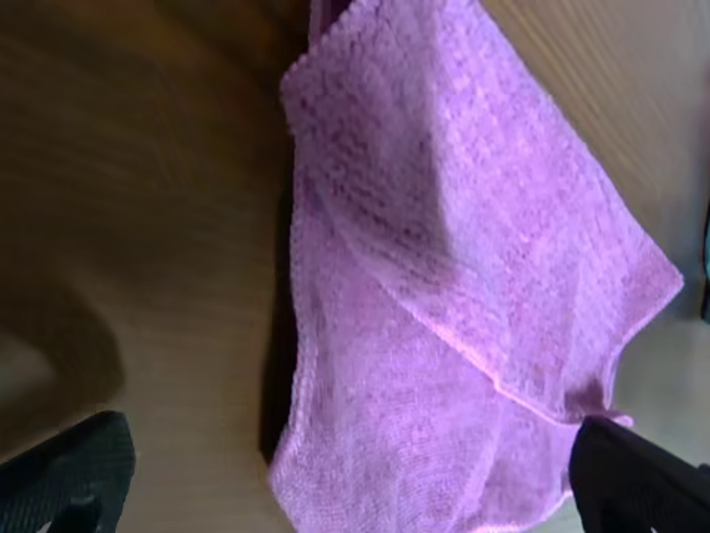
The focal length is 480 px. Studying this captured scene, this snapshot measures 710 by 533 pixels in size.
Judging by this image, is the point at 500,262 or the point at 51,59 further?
the point at 500,262

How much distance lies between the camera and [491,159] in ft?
0.561

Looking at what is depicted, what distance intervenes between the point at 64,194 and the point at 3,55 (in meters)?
0.025

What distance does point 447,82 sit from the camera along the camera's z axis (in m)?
0.145

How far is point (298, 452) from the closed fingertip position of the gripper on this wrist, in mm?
44

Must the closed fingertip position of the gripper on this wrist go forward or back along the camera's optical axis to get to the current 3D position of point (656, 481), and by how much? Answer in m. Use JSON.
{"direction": "back", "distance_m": 0.026}

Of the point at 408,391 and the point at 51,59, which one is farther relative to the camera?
the point at 408,391

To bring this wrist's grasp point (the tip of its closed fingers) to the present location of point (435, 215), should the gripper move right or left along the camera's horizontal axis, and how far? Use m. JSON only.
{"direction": "right", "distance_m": 0.027}

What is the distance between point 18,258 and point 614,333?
30.3 centimetres

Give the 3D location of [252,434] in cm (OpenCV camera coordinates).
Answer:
(-2.9, 4.7, 13.3)

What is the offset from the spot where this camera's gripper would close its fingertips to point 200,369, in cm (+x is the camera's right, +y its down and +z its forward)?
(-3.6, -0.9, 2.3)

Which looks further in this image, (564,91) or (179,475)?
(564,91)

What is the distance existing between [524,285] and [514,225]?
2.9cm

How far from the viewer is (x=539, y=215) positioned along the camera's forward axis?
7.88 inches

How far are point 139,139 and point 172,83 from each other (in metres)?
0.014

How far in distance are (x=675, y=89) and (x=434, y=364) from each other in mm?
292

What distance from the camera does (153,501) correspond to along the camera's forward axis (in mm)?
116

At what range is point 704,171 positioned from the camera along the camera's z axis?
41.7 cm

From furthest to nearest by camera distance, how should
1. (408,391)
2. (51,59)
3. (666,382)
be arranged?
(666,382)
(408,391)
(51,59)

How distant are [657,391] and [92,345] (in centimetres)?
48.5

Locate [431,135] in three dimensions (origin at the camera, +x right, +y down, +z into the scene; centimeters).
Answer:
(2.3, -3.9, 14.3)

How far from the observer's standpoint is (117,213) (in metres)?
0.099

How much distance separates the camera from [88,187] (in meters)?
0.094

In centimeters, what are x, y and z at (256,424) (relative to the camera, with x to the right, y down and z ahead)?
(-2.7, 4.4, 13.3)

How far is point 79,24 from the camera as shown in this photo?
0.289ft

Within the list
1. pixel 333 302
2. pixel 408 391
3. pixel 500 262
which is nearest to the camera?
pixel 333 302

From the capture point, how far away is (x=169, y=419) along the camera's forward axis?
0.377 ft
